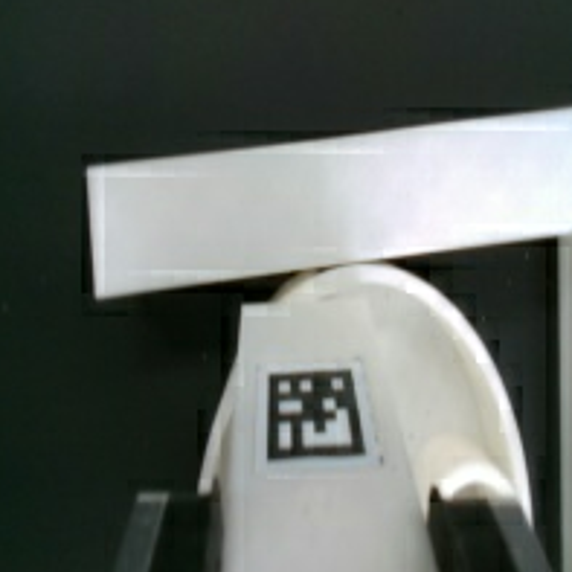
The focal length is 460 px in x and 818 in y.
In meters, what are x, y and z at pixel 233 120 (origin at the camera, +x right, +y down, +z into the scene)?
(-0.018, -0.032, 0.158)

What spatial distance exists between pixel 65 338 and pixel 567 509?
18.1 cm

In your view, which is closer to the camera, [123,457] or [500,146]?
[500,146]

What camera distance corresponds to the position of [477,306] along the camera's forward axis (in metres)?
0.164

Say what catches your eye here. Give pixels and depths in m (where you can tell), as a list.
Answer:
- white bar [344, 219]: 0.129 m
- tagged leg [320, 405]

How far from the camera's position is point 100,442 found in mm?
163

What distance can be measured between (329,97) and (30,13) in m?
0.101

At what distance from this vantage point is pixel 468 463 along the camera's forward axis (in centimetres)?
14.0

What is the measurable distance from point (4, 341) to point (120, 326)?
0.039 m

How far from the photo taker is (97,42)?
0.155 m

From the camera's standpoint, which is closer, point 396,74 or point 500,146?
point 500,146

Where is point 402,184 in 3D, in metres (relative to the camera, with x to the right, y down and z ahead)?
(0.033, -0.016, 0.130)

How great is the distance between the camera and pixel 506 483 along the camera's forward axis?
0.136 meters

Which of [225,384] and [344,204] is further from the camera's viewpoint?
[225,384]

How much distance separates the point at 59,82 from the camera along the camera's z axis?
0.155m

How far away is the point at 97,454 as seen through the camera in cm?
16.3

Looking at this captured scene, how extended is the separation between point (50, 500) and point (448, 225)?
0.469 ft

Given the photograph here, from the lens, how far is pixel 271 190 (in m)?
0.128
